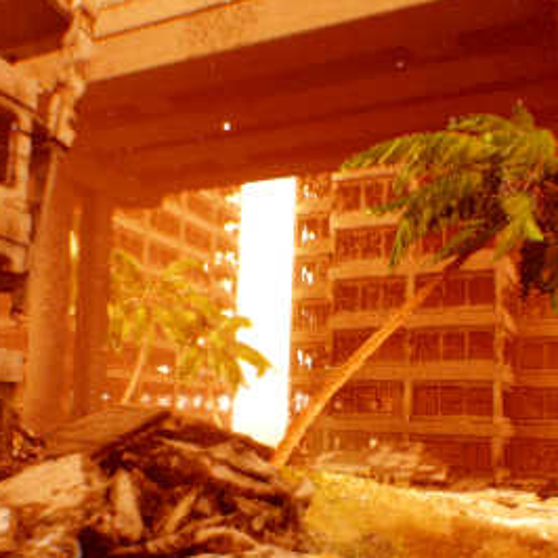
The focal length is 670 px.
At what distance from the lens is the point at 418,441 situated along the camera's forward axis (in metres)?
36.0

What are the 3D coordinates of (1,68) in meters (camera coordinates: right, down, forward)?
(-5.73, -4.18, 15.25)

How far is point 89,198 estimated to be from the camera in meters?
36.4

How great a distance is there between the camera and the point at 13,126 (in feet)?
51.1

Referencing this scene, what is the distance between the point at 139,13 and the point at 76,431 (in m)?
16.6

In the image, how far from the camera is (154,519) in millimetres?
9837

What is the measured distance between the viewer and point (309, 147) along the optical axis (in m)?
34.6

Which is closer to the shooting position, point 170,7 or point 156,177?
point 170,7

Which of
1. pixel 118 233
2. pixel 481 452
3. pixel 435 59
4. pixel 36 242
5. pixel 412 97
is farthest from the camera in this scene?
pixel 118 233

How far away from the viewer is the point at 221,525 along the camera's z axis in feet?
26.8

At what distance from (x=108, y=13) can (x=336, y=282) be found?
19.1m

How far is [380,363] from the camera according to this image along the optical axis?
38.4 metres

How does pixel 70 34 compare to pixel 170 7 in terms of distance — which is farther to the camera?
pixel 170 7

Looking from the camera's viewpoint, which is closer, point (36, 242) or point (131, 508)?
point (131, 508)

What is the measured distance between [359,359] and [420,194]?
15.3 ft

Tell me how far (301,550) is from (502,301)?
2900cm

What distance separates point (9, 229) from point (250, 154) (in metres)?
20.3

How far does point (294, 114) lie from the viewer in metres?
29.9

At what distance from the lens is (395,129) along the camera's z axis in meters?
30.7

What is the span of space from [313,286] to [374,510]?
27498 millimetres

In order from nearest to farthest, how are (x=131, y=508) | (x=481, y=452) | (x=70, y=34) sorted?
(x=131, y=508) → (x=70, y=34) → (x=481, y=452)

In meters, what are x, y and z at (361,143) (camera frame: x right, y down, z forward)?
(4.01, -6.07, 33.30)

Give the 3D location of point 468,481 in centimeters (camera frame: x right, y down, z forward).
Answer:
(986, 1054, 3303)
